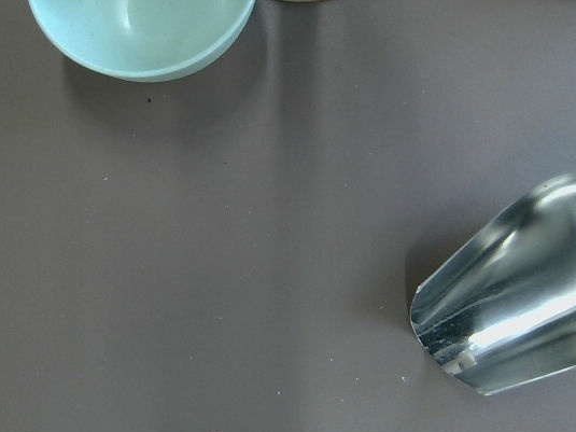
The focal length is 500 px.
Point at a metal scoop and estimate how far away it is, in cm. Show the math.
Location: (523, 319)
Edge pixels: (503, 211), (555, 374)
Apparent span = sqrt((555 - 503)**2 + (374 - 211)**2) = 171 px
Physical span ~ 9.8 cm
Depth = focal length * physical span / apparent span = 500 * 9.8 / 171 = 28.7 cm
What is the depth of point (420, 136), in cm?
31.6
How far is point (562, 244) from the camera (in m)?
0.281
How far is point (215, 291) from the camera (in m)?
0.314
